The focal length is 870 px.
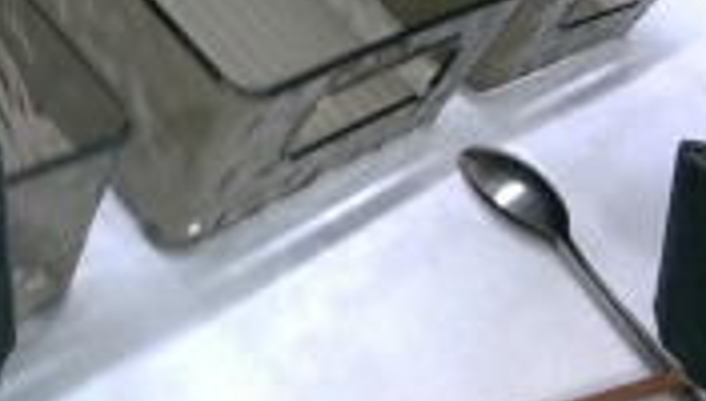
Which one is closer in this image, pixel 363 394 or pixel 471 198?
pixel 363 394

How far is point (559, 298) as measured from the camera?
0.338 m

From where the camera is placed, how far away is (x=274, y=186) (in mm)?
290

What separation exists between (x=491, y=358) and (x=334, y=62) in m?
0.122

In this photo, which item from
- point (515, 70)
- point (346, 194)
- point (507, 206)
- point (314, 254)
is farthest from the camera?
point (515, 70)

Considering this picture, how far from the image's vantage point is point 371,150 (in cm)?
33.7

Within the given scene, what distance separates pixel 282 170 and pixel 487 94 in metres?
0.149

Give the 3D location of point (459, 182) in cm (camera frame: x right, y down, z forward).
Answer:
(4.1, -0.8, 35.5)

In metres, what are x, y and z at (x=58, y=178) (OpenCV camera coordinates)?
(-0.066, -0.005, 0.188)

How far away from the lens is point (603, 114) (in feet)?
1.405

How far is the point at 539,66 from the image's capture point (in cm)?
42.0

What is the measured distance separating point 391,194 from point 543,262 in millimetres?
65

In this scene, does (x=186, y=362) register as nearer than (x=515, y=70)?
Yes

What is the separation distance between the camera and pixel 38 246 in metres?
0.208

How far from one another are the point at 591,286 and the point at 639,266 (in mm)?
32

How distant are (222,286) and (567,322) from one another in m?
0.132

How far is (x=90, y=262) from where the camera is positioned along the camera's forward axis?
261 millimetres

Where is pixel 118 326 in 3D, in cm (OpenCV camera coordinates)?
(-6.9, 3.7, 25.2)

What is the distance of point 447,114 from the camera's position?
378 millimetres

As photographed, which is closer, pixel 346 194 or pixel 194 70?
pixel 194 70

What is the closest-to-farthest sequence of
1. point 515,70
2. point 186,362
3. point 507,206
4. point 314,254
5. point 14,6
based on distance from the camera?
point 14,6 < point 186,362 < point 314,254 < point 507,206 < point 515,70

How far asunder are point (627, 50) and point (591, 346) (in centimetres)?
21.0

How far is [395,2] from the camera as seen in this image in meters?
0.364
